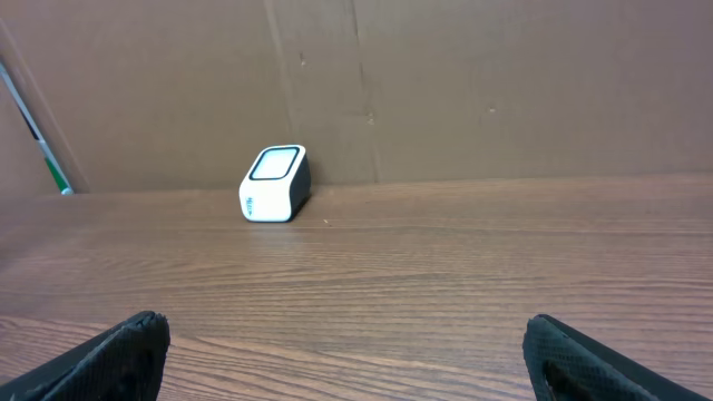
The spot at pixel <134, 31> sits 68 centimetres from the camera.
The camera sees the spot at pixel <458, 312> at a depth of 35 centimetres.
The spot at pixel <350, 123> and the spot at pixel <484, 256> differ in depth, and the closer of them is the spot at pixel <484, 256>.
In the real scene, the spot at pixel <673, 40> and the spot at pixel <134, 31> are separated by 86 centimetres, point to point.
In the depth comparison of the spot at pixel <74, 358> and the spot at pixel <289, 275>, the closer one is the spot at pixel <74, 358>.
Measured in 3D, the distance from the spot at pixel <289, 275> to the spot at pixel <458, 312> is 20 centimetres.
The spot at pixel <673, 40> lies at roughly 46 centimetres from the camera.
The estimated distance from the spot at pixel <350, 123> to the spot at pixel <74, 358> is 59 centimetres.
